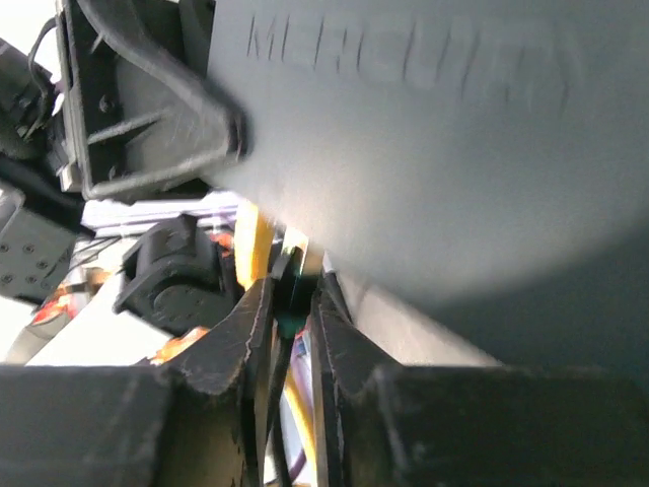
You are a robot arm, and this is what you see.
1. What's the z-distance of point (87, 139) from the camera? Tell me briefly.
The z-distance from the camera to point (87, 139) is 6.8 in.
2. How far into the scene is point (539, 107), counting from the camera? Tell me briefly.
From the viewpoint of this photo, point (539, 107) is 3.0 in away.
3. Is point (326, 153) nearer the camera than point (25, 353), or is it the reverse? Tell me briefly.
Between point (326, 153) and point (25, 353), the one closer to the camera is point (326, 153).
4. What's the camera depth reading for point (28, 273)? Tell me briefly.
Point (28, 273) sits 10.6 in from the camera.
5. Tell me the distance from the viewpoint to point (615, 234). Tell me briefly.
The range from the camera to point (615, 234) is 2.8 in.
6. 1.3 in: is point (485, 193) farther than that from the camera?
Yes
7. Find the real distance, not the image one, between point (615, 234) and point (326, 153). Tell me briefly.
The vector from point (615, 234) to point (326, 153) has a length of 2.7 in.
